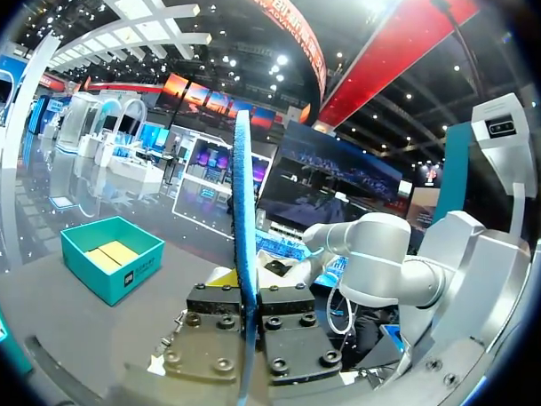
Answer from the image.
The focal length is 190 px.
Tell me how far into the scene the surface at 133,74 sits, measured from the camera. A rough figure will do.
5.2 m
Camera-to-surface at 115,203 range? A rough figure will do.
2.8 m
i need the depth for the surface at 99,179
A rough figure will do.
3.2 m
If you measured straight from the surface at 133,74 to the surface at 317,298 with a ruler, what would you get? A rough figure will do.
10.2 m
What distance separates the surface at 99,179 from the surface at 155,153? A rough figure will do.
2.1 m
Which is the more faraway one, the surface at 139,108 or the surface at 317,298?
the surface at 139,108
